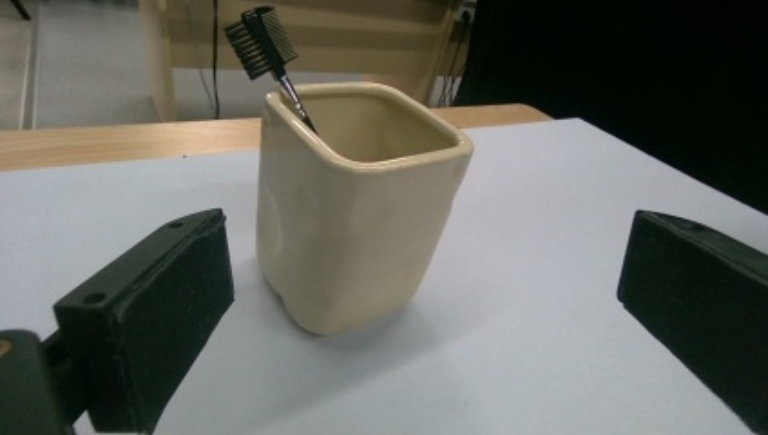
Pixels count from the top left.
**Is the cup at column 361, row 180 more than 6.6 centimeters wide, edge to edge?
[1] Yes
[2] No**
1

